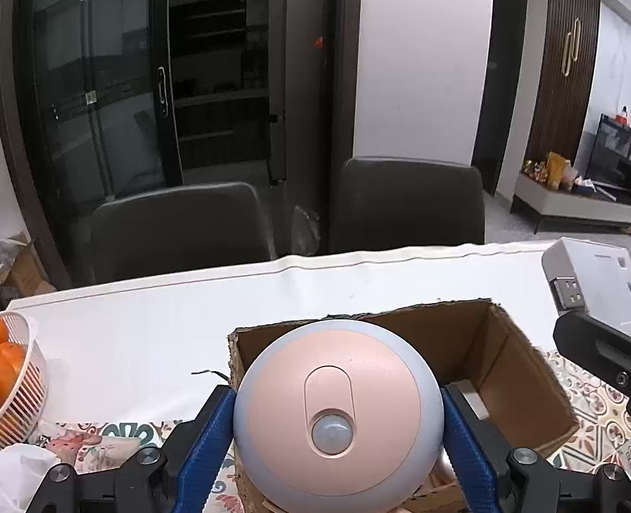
Query: distance camera the surface at (596, 457)
Result: 24.6 cm
Query: the white table at (148, 331) further than 70 cm from cam
Result: no
Query: Measure the surface at (205, 107) to the surface at (133, 388), straight line.
Result: 298.5 cm
Query: Which of the two, the surface at (205, 107) or the open cardboard box at (519, 363), is further from the camera?
Result: the surface at (205, 107)
Query: What is the Euclidean distance between the white table at (148, 331) and the open cardboard box at (519, 363)?
Result: 47.5 cm
